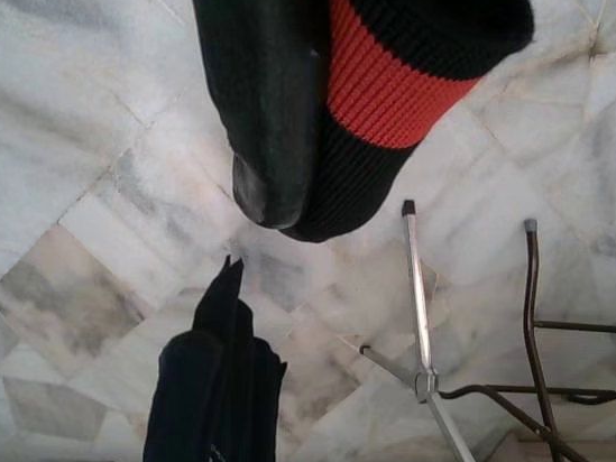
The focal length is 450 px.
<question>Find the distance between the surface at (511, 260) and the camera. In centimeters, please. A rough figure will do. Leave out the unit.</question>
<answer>107</answer>
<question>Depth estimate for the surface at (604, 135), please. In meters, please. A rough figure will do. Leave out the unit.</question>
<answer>0.94</answer>
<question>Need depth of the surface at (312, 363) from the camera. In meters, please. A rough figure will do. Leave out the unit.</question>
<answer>1.20</answer>
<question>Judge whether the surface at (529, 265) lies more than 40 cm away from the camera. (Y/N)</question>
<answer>Y</answer>
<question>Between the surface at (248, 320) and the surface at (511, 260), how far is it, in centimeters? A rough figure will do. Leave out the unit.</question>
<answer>64</answer>
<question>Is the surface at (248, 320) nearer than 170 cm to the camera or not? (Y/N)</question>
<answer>Y</answer>
